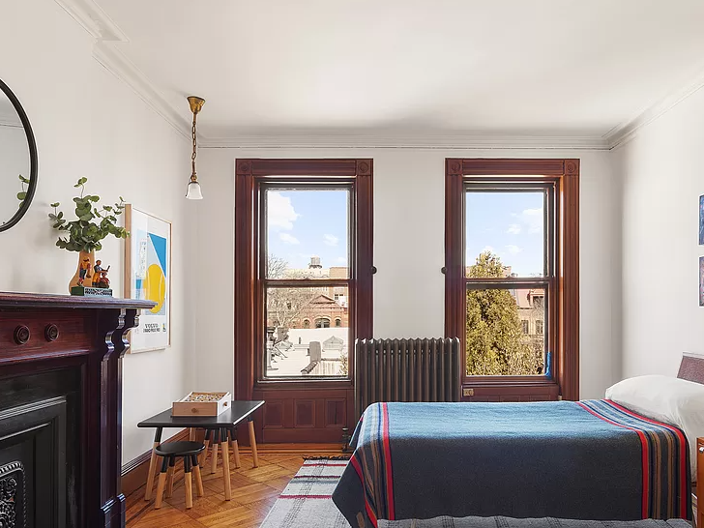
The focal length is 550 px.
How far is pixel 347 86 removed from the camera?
398cm

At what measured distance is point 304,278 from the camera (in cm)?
516

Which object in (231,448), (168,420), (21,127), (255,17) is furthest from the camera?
(231,448)

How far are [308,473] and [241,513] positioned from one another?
843mm

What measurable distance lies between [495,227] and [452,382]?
1504mm

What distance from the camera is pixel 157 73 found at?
3891 millimetres

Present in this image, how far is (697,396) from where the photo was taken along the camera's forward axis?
8.98ft

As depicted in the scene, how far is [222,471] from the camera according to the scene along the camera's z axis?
13.5 feet

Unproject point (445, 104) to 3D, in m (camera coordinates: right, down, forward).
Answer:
(0.72, -1.20, 4.28)

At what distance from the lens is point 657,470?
2543 millimetres

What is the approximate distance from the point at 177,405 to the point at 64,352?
4.23 ft

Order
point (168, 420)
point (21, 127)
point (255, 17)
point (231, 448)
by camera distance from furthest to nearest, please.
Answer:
point (231, 448), point (168, 420), point (255, 17), point (21, 127)

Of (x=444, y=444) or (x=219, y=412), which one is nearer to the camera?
(x=444, y=444)

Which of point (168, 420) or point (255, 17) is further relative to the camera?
point (168, 420)

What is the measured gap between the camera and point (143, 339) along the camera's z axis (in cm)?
399

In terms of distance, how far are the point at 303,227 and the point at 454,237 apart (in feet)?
4.61

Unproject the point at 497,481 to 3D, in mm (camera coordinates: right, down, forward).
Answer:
(708, 1055, 2577)

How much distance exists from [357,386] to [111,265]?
2.19 meters

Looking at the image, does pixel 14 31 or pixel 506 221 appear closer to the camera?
pixel 14 31

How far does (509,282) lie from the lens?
5.04 metres

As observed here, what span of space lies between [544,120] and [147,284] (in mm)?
3369

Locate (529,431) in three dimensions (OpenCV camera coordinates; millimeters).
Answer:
(922, 872, 2757)

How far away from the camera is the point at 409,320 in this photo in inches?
196
